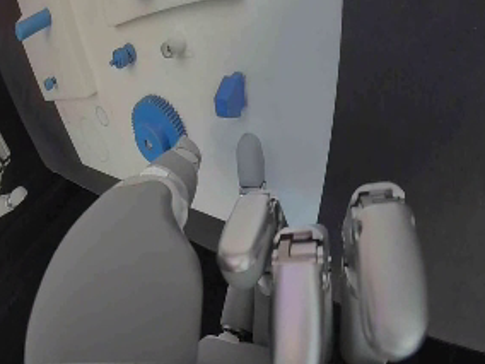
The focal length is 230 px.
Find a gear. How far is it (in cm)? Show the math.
Location: (154, 118)
Edges: (135, 140), (174, 109)
Size in the image = sqrt((174 - 135)^2 + (140 - 109)^2) = 50 px
True size ≈ 4.7 cm
Depth = focal length * true size / size in the image = 230 * 4.7 / 50 = 21.6 cm
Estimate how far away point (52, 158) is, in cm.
49.8
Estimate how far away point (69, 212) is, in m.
0.974
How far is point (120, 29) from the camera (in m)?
0.173
